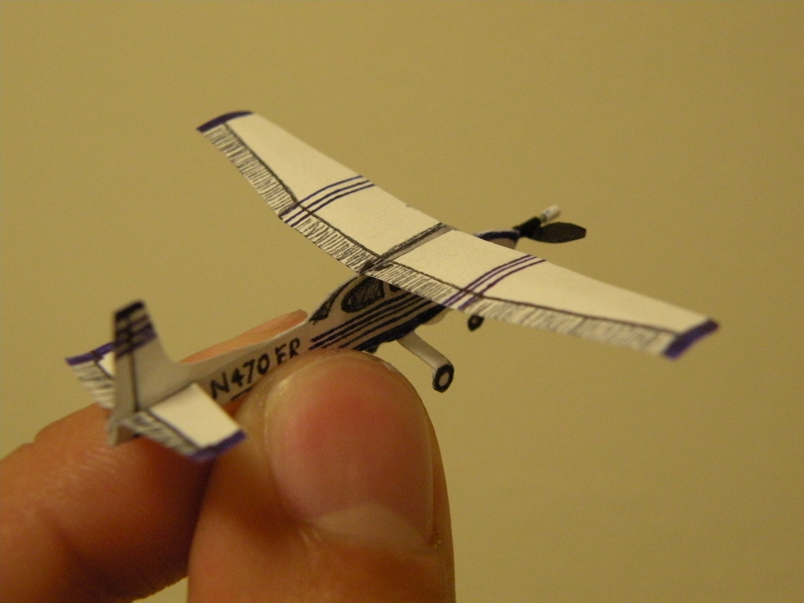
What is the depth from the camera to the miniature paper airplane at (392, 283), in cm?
10.1
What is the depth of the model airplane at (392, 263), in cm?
10.1
